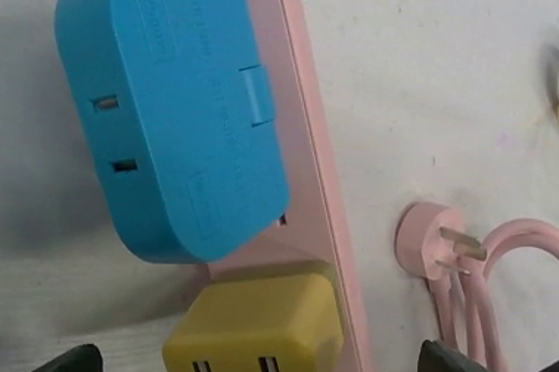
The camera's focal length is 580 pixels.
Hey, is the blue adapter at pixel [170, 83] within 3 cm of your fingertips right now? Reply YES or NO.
NO
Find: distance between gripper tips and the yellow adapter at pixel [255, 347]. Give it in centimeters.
approx. 1.0 cm
